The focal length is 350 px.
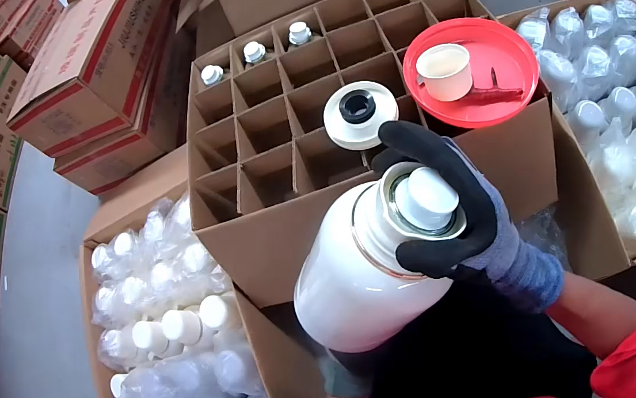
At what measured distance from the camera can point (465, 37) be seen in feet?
1.78

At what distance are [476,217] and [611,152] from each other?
552 millimetres

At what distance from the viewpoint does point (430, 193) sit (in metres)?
0.23

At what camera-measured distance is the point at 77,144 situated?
1.04 m

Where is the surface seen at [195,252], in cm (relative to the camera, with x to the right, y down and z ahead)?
(-28.3, 13.0, 78.4)

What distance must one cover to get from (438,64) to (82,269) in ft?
3.76

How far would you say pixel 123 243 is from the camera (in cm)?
89.2

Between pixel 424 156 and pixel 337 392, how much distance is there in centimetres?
31.1

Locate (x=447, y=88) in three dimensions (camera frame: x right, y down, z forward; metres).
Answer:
(0.205, -0.172, 0.512)

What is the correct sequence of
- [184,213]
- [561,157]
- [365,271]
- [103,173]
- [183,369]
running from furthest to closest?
[103,173], [184,213], [183,369], [561,157], [365,271]

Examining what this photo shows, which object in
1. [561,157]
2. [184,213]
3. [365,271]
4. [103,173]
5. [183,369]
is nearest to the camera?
[365,271]

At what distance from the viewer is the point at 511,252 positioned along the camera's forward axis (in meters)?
0.23

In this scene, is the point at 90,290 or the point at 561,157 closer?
the point at 561,157

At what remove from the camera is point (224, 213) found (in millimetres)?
772

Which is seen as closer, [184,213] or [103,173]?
[184,213]

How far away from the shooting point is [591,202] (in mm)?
554

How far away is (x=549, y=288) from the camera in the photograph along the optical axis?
0.772 feet

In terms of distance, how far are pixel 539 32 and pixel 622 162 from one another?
392 millimetres

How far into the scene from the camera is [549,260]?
25.2 centimetres

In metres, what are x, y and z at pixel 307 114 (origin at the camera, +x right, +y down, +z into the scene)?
(-0.023, -0.167, 0.688)

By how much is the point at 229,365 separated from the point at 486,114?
68.4 centimetres

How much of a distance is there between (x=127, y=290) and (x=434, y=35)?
957 mm

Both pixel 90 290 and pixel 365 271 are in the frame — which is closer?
pixel 365 271
